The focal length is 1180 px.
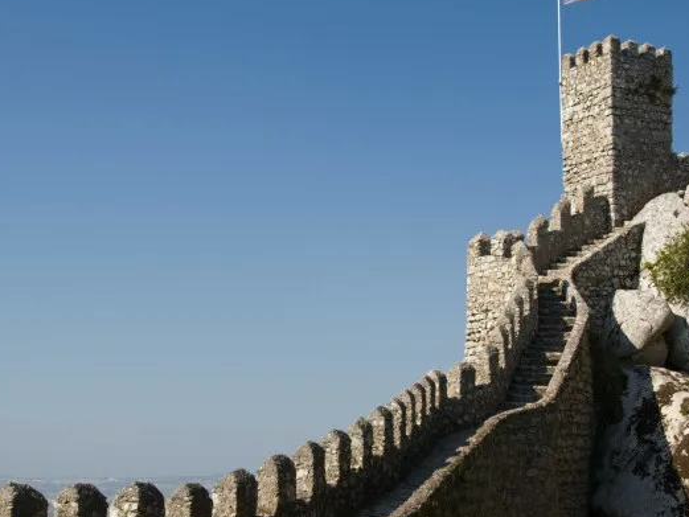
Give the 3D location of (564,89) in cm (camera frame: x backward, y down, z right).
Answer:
(-3012, -430, 557)

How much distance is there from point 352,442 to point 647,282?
41.5ft

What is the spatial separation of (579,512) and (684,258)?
7.14m

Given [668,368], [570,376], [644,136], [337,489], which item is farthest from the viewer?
[644,136]

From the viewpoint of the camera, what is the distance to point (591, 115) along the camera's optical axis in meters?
29.3

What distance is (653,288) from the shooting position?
84.5 feet

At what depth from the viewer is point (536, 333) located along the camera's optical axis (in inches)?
883

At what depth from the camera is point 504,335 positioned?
20658 millimetres

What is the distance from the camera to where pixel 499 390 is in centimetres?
1998

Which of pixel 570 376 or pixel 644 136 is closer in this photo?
pixel 570 376

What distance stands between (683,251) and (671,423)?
17.3 feet

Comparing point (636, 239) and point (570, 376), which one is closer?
point (570, 376)

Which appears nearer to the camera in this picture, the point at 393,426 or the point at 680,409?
the point at 393,426

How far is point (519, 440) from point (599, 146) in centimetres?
1281

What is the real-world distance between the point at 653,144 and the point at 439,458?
49.3 feet

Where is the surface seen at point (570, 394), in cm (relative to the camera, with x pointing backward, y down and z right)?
(-2054, 236, 391)

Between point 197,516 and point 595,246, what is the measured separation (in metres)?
17.0

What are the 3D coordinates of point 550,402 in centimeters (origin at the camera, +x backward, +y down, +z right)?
(-1915, 233, 333)

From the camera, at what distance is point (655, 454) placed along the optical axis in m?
21.3

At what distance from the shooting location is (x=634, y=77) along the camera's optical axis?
29.3m

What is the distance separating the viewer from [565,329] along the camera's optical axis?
2261 centimetres

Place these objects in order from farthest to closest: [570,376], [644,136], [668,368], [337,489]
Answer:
1. [644,136]
2. [668,368]
3. [570,376]
4. [337,489]

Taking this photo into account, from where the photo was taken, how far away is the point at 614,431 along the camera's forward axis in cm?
2207
